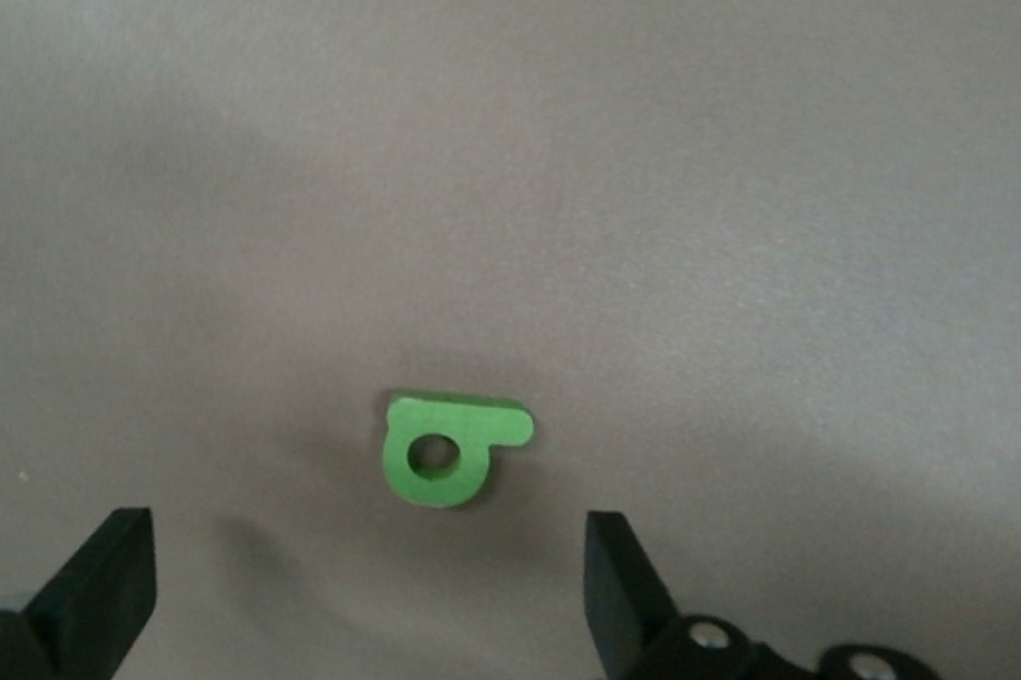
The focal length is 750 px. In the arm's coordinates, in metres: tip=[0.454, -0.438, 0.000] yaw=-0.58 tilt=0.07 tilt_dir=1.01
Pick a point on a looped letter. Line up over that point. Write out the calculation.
Looped letter: pixel (451, 451)
Spot straight below the gripper: (371, 540)
Error right in the picture ≈ 0.018 m
Error up in the picture ≈ 0.021 m
Picture right, in the arm's axes = (cos(yaw), sin(yaw)) = (cos(-0.58), sin(-0.58)) = (0.836, -0.548)
Picture up, in the arm's axes = (-sin(yaw), cos(yaw)) = (0.548, 0.836)
Move = error right × picture right + error up × picture up = 0.018 × (0.836, -0.548) + 0.021 × (0.548, 0.836) = (0.027, 0.008) m
Goal = tip + move = (0.454, -0.438) + (0.027, 0.008) = (0.481, -0.430) m
Distance to move = √(0.027² + 0.008²) = 0.028 m
Lined up before the move (within 0.02 m)? 0.028 ≥ 0.02, so no
